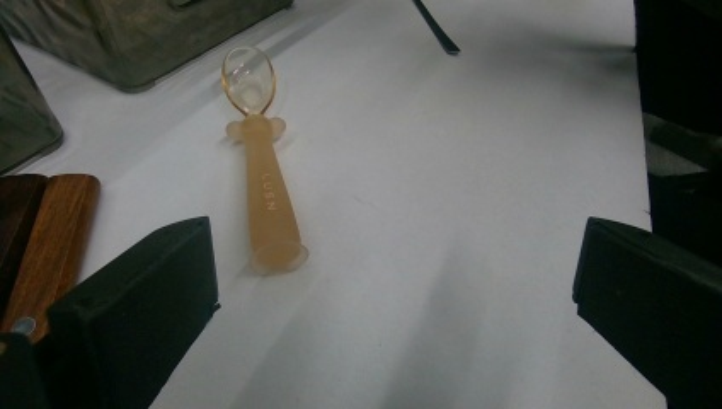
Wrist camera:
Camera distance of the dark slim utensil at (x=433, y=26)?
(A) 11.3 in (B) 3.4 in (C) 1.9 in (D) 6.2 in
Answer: A
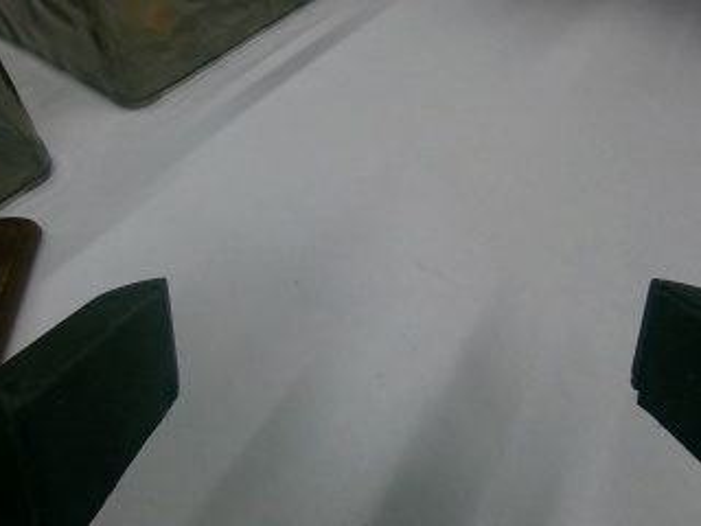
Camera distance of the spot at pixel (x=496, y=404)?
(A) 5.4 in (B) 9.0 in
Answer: A
